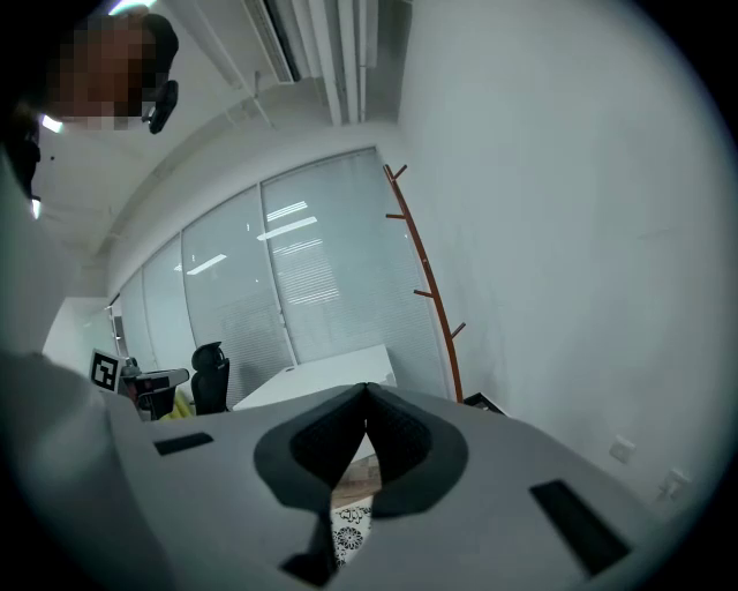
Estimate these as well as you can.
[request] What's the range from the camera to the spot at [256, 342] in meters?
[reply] about 1.204 m
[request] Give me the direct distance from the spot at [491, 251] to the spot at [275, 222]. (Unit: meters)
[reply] about 1.467 m
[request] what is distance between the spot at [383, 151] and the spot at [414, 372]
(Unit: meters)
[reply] about 1.747 m
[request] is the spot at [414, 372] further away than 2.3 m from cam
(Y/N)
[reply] N
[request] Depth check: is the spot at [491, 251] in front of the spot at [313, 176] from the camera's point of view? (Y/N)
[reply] Y
